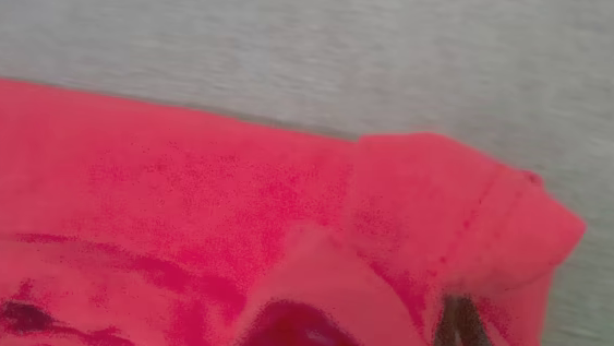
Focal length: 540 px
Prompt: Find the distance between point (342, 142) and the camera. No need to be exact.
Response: Roughly 16 centimetres

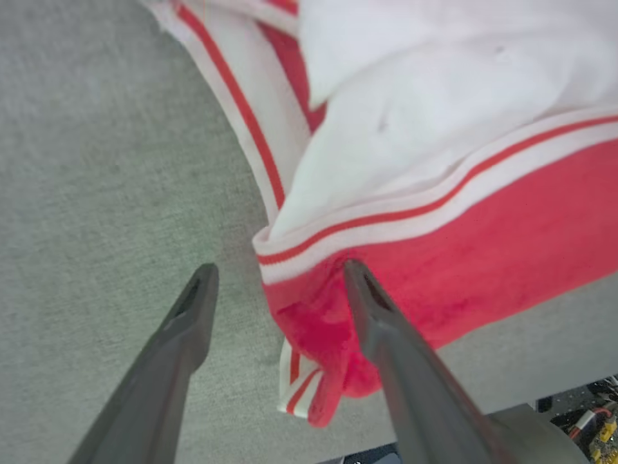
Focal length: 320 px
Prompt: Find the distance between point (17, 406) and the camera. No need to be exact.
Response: Roughly 13 centimetres

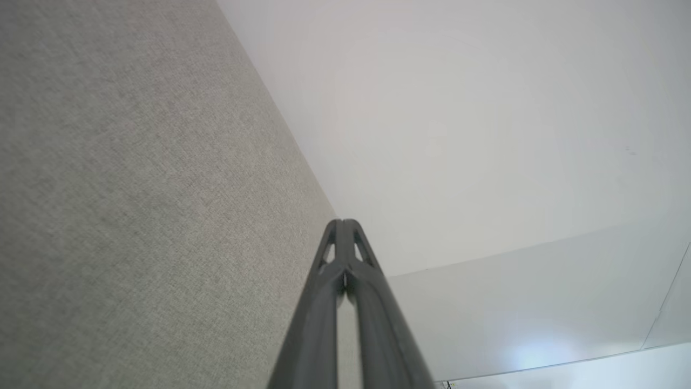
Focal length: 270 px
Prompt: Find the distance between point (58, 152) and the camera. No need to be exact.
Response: Roughly 12 centimetres

